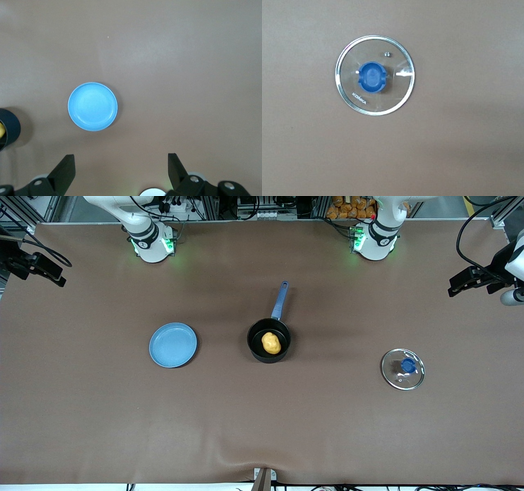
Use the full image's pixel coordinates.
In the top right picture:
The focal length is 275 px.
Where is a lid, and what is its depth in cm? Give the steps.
Position in the image: (375, 75)
Opposite edges: (375, 35), (375, 115)
Size in the image = 115 - 35 = 80 px
Actual size ≈ 17.2 cm
Distance = focal length · actual size / size in the image = 275 · 17.2 / 80 = 59.1 cm
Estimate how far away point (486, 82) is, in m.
0.60
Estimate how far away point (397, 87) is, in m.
0.60
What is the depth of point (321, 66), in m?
0.60
